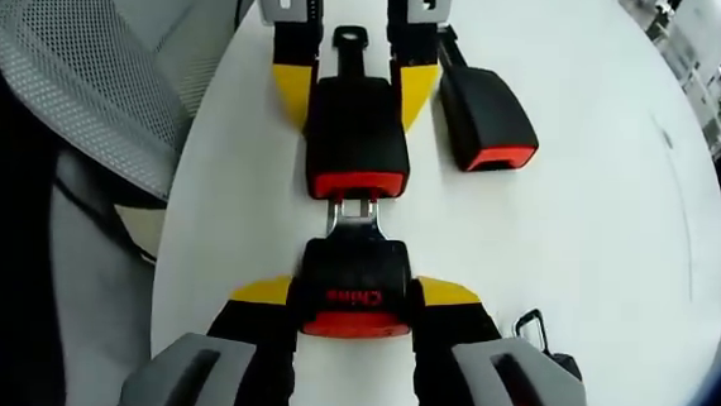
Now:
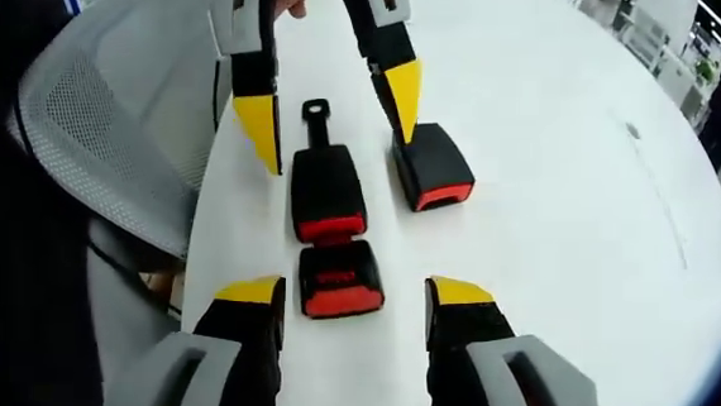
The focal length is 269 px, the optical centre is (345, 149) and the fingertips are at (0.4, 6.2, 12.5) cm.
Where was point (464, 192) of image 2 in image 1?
[524, 158]
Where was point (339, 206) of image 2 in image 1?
[371, 158]
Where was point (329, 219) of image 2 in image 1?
[356, 173]
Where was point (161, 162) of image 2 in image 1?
[162, 89]
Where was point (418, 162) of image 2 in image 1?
[476, 111]
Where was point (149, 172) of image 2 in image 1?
[146, 101]
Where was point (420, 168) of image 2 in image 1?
[479, 119]
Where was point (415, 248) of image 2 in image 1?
[458, 214]
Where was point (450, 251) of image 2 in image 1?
[493, 223]
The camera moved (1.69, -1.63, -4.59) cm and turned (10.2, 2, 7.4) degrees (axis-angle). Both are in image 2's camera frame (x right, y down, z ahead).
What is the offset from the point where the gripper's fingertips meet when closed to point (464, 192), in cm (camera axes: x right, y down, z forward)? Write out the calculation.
Same point in image 1: (524, 158)
Lens distortion: too large to triangulate
Depth ≈ 19.3 cm
Right of the camera ≈ 9.3 cm
Down from the camera ≈ 3.4 cm
Offset = (right, down, depth) − fingertips = (9.3, 3.4, 19.3) − (0.4, 6.2, 12.5) = (8.9, -2.8, 6.8) cm
If I closed now, would that point be between the fingertips? no
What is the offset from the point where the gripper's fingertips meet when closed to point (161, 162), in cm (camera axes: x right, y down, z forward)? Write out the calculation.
Same point in image 1: (162, 89)
Lens distortion: too large to triangulate
Depth ≈ 22.4 cm
Right of the camera ≈ -18.5 cm
Down from the camera ≈ 1.3 cm
Offset = (right, down, depth) − fingertips = (-18.5, 1.3, 22.4) − (0.4, 6.2, 12.5) = (-18.9, -4.9, 9.9) cm
If I closed now, would that point be between the fingertips? no
